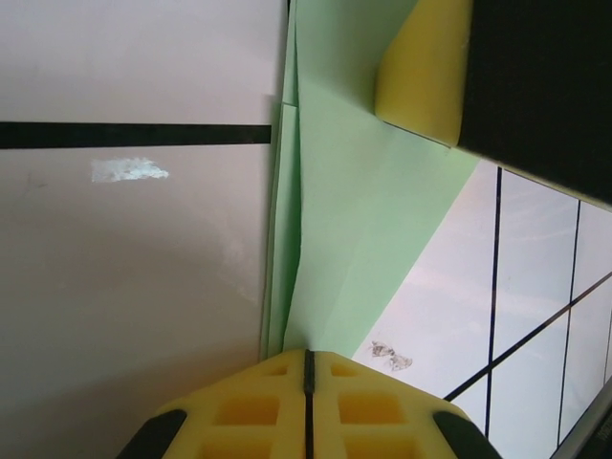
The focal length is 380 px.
- Is the light green paper at (381, 185) leftwards compared to the claw?
- no
- Tell me the distance from the camera to the light green paper at (381, 185). Round it. Tell me briefly.
- Somewhere near 0.11m.
- you need to point at the light green paper at (381, 185) - up or down in your camera picture? Tell me briefly.
- Camera frame says up.
